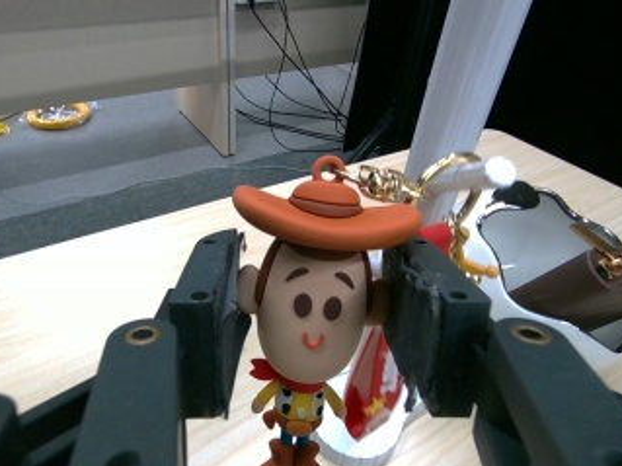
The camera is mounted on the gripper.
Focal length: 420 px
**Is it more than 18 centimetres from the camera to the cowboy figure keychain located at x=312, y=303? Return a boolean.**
false

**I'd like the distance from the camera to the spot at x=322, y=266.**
8.9 centimetres

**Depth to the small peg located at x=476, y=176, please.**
10.4 centimetres

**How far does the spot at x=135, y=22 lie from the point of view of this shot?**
133.7 centimetres

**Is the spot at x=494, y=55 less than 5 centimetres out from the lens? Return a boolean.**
false

